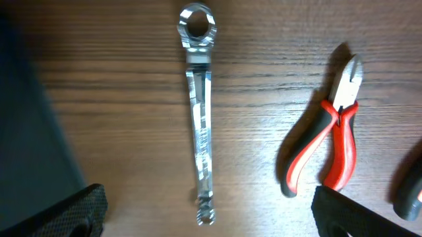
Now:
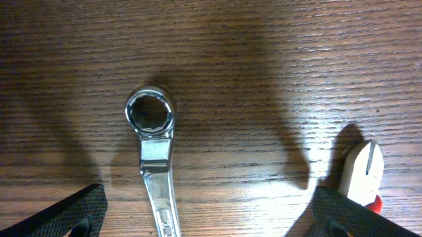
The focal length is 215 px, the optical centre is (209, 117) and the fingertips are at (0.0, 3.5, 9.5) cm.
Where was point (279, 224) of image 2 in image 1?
[282, 127]
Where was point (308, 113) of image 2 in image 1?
[313, 33]
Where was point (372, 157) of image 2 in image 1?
[356, 68]
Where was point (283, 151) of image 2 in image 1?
[290, 64]
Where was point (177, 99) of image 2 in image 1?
[216, 17]
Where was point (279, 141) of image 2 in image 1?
[288, 56]
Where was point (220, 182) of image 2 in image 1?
[241, 89]
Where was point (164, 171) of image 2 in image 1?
[204, 71]
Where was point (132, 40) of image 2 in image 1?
out of view
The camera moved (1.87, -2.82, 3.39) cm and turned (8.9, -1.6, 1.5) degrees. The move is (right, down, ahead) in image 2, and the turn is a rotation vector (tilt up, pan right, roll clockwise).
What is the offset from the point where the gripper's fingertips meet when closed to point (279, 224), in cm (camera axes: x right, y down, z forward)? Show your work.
Same point in image 1: (282, 127)
Lens distortion: small
With the camera's turn undone = (282, 127) rotated by (-8.9, 1.6, -1.5) degrees = (291, 159)
Disparity in y = 159 - 224 = -65 px
Pixels from centre = 159 - 117 = 42 px
Depth = (focal length · move down - pixels from centre · move ahead) / disparity = (215 · (-2.82) - 42 · 3.39) / (-65) = (-606.3 - 142.38) / (-65) = -748.68 / (-65) = 11.5 cm
Right of the camera = (x - centre x) · depth / focal length = (279 - 209) · 11.5 / 215 = 3.7 cm
Down from the camera = (y - centre y) · depth / focal length = (224 - 117) · 11.5 / 215 = 5.7 cm
Offset = (right, down, depth) - fingertips = (3.7, 5.7, 11.5) - (0.0, 3.5, 9.5) = (3.7, 2.2, 2.0) cm
Would the fingertips close on that exact spot? no
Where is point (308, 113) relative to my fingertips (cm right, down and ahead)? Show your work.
Same point in image 1: (313, 33)
Lens distortion: small
With the camera's turn undone = (313, 33) rotated by (-8.9, 1.6, -1.5) degrees = (314, 66)
Disparity in y = 66 - 113 = -47 px
Pixels from centre = 66 - 117 = -51 px
Depth = (focal length · move down - pixels from centre · move ahead) / disparity = (215 · (-2.82) - (-51) · 3.39) / (-47) = (-606.3 - (-172.89)) / (-47) = -433.41 / (-47) = 9.2 cm
Right of the camera = (x - centre x) · depth / focal length = (308 - 209) · 9.2 / 215 = 4.2 cm
Down from the camera = (y - centre y) · depth / focal length = (113 - 117) · 9.2 / 215 = -0.2 cm
Offset = (right, down, depth) - fingertips = (4.2, -0.2, 9.2) - (0.0, 3.5, 9.5) = (4.2, -3.7, -0.3) cm
Would the fingertips close on that exact spot? no
